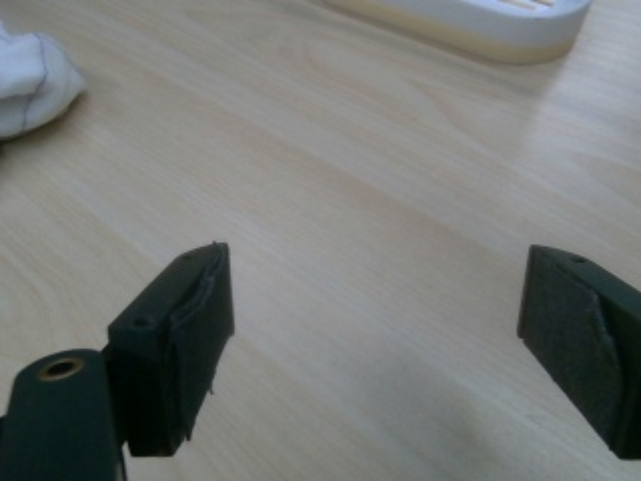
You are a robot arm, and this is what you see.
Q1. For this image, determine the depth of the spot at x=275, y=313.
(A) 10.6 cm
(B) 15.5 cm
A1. (B) 15.5 cm

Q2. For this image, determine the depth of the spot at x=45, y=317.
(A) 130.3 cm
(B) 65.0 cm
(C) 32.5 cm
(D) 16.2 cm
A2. (D) 16.2 cm

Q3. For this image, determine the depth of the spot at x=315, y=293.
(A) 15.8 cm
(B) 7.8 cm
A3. (A) 15.8 cm

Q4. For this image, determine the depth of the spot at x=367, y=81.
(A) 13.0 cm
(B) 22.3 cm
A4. (B) 22.3 cm

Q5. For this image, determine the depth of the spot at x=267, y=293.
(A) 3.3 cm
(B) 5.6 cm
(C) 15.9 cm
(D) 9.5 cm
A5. (C) 15.9 cm

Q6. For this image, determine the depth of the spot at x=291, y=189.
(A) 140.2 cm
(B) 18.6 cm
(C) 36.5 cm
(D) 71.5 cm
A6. (B) 18.6 cm

